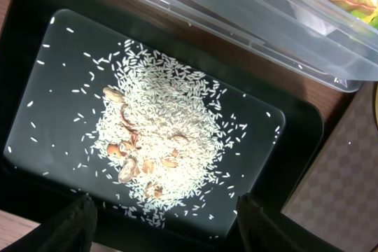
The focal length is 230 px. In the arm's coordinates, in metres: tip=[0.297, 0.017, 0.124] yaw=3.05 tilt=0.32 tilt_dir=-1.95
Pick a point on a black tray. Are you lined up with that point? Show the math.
Black tray: at (30, 126)
Spot straight below the gripper: (151, 141)
Error right in the picture ≈ -0.114 m
Error up in the picture ≈ 0.015 m
Picture right, in the arm's axes = (cos(yaw), sin(yaw)) = (cos(3.05), sin(3.05)) = (-0.996, 0.091)
Picture up, in the arm's axes = (-sin(yaw), cos(yaw)) = (-0.091, -0.996)
Move = error right × picture right + error up × picture up = -0.114 × (-0.996, 0.091) + 0.015 × (-0.091, -0.996) = (0.112, -0.025) m
Goal = tip + move = (0.297, 0.017) + (0.112, -0.025) = (0.409, -0.008) m
Distance to move = √(0.112² + (-0.025)²) = 0.115 m
Lined up (within 0.02 m)? 0.115 ≥ 0.02, so no
